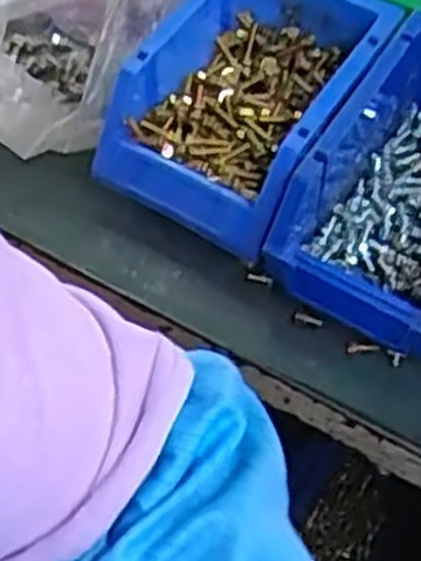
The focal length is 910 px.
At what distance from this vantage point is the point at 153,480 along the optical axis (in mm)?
276

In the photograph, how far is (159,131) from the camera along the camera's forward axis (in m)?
0.502

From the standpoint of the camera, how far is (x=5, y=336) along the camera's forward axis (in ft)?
0.806

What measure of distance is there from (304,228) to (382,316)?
0.071m

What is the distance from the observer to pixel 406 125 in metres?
0.545

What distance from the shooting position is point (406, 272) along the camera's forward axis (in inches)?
19.43

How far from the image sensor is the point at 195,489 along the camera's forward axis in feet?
0.910

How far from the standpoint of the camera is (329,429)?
1.549 ft

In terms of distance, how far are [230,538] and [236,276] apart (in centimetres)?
24.3

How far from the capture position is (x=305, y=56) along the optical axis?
540 mm

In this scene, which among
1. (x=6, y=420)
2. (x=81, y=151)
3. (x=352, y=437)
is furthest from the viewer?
(x=81, y=151)

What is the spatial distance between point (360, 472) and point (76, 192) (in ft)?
1.324

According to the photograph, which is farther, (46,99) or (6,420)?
(46,99)

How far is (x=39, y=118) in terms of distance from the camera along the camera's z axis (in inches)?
20.71

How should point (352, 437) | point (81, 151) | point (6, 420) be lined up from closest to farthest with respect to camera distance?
point (6, 420) < point (352, 437) < point (81, 151)

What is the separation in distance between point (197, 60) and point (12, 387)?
339mm

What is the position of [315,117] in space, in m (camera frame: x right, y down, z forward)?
(0.053, -0.083, 0.470)

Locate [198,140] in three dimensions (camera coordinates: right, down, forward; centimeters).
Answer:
(-0.7, -7.7, 50.6)

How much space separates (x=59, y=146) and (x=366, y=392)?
0.726ft

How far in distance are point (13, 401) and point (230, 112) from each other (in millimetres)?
313

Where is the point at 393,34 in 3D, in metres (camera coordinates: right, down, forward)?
(0.098, -0.132, 0.499)

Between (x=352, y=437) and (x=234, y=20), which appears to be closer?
(x=352, y=437)
